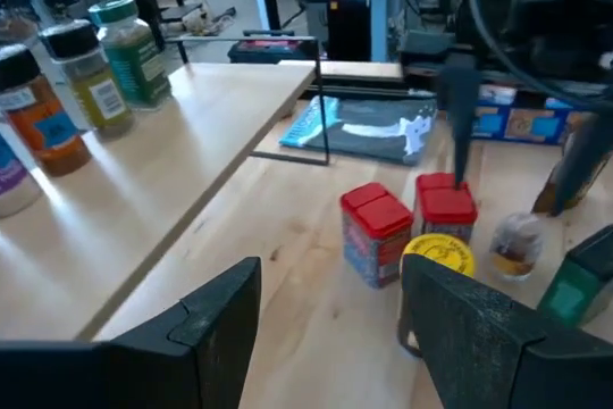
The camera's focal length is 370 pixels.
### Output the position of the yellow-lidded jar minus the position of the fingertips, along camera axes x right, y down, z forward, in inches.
(3.6, 0.3, 6.0)

